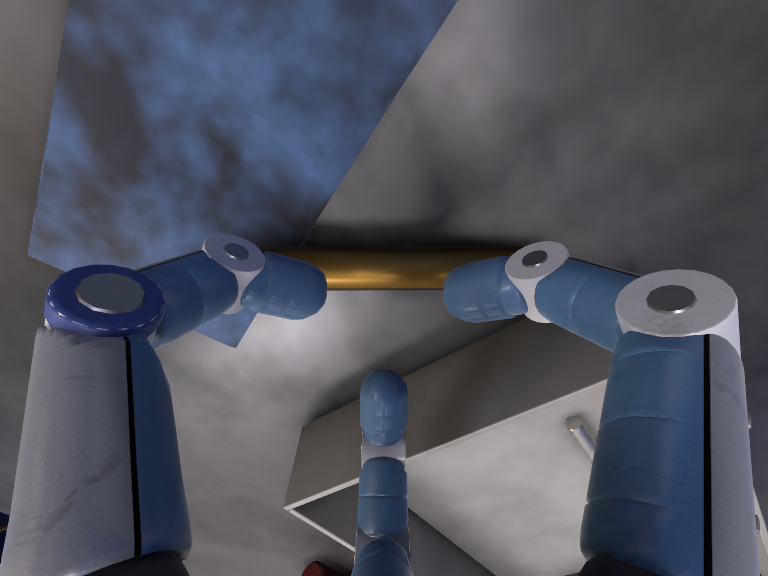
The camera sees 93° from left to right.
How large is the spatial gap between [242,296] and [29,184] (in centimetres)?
12.5

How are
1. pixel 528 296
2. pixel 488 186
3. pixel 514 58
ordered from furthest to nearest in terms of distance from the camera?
pixel 488 186, pixel 514 58, pixel 528 296

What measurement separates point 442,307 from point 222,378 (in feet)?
0.43

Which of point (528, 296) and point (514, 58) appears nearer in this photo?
point (528, 296)

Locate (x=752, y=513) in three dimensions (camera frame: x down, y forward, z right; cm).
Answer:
(2.8, 4.6, 4.6)

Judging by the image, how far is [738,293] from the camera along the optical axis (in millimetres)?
172

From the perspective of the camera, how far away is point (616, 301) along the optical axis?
73 millimetres

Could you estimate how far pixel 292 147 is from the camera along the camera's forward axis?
0.453 feet

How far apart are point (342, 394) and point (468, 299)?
134 mm

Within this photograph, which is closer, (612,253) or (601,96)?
(601,96)

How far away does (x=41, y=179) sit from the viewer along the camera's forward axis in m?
0.15

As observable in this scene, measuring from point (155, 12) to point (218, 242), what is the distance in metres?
0.08

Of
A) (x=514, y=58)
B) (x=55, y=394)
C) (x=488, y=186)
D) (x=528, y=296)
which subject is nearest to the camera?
(x=55, y=394)

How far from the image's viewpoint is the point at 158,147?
13.8 centimetres

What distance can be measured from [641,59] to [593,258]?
76 millimetres

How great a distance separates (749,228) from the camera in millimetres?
155

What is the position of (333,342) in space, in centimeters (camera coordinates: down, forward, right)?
(2.9, 19.3, -2.7)

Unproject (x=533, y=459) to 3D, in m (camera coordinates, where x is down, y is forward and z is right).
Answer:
(0.112, 0.240, 0.098)

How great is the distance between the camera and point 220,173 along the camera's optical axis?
14.4cm

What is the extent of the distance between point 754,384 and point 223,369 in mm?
298

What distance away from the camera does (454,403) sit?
0.17 m

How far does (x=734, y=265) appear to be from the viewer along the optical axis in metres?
0.16
